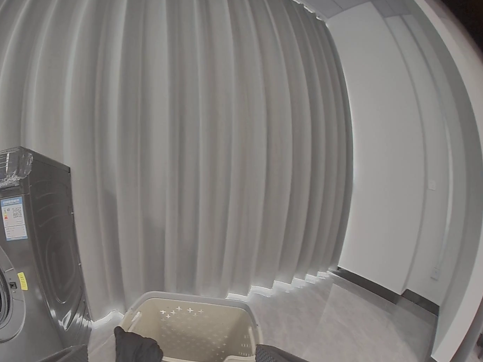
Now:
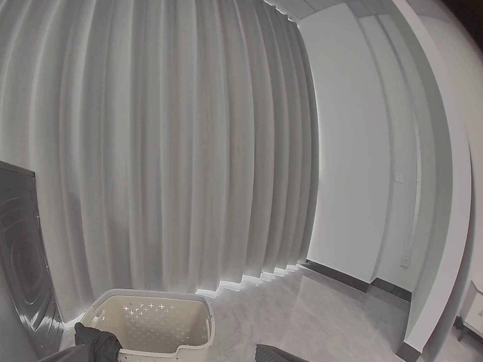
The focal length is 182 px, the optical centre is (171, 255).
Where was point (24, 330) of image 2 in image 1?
[55, 329]
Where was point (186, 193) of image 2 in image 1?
[223, 194]
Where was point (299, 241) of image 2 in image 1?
[332, 248]
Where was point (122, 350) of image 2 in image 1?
[164, 358]
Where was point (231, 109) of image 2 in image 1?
[268, 109]
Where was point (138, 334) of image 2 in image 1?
[172, 338]
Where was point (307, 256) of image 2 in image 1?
[338, 264]
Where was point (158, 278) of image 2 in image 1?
[191, 281]
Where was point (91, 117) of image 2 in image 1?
[128, 113]
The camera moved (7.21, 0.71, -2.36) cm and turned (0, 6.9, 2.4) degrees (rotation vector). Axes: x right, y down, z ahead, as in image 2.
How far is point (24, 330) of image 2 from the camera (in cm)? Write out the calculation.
Same point in image 1: (55, 329)
Lens distortion: too large to triangulate
Estimated depth ≈ 47.5 cm
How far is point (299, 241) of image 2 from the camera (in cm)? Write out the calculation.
Same point in image 1: (332, 248)
Lens distortion: too large to triangulate
Estimated depth ≈ 157.3 cm
